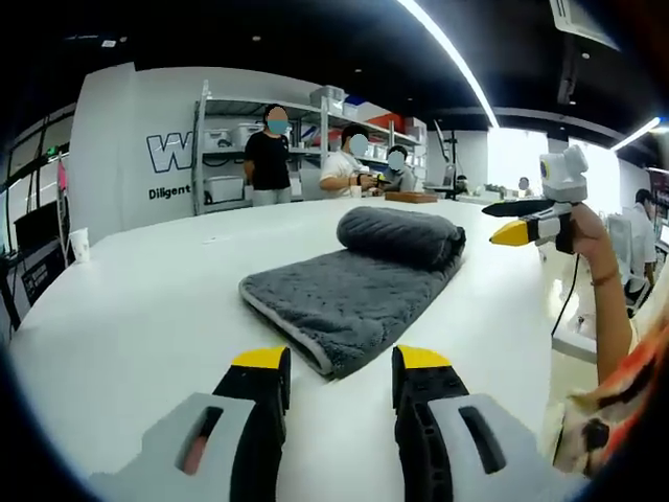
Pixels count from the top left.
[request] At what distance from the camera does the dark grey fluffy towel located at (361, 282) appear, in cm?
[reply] 23.7 centimetres.
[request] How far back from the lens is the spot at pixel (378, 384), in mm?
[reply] 118 millimetres.
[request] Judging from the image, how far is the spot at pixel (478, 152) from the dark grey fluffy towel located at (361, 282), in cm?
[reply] 672.6 centimetres.
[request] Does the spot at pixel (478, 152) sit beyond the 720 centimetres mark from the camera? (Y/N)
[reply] N.
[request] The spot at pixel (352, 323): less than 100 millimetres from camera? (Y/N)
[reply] N.
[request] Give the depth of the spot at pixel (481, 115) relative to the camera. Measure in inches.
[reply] 163.2 inches.
